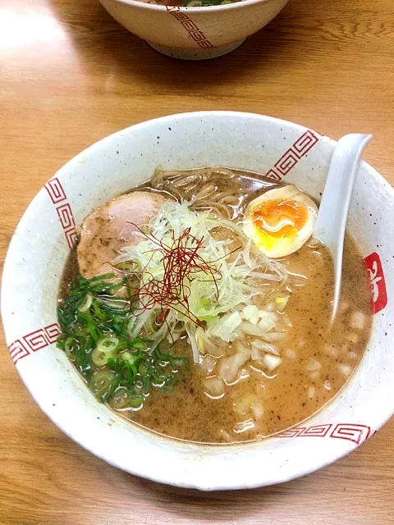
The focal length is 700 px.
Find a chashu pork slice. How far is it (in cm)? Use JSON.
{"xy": [113, 230], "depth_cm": 40.4}
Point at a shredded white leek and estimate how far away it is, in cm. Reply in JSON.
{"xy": [200, 285], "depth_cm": 37.6}
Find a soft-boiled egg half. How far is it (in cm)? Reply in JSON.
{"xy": [280, 221], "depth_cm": 40.9}
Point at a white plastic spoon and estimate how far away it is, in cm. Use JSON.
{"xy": [338, 202], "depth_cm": 39.2}
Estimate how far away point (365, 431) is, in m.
0.316
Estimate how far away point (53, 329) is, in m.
0.361
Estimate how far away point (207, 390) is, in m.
0.365
